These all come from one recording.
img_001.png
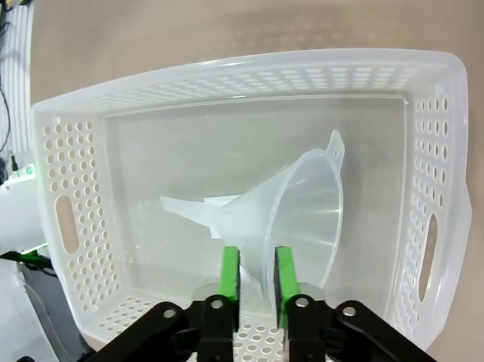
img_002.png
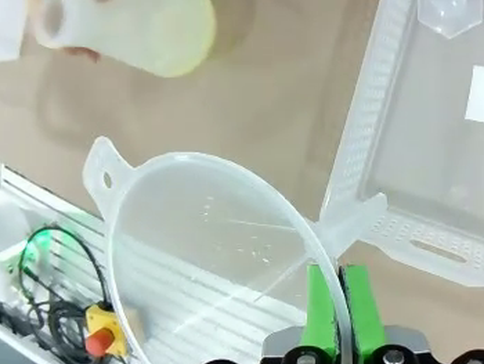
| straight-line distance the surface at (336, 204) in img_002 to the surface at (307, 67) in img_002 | 147 mm |
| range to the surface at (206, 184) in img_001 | 238 mm |
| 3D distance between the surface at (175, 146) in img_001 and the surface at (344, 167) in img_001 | 135 mm |
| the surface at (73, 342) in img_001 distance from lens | 2046 mm |
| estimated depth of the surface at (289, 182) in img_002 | 517 mm |
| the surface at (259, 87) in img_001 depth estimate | 180 mm |
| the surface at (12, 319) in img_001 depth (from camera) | 1797 mm |
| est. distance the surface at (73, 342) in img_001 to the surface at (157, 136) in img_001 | 2719 mm |
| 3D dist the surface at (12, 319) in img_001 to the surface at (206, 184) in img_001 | 2752 mm |
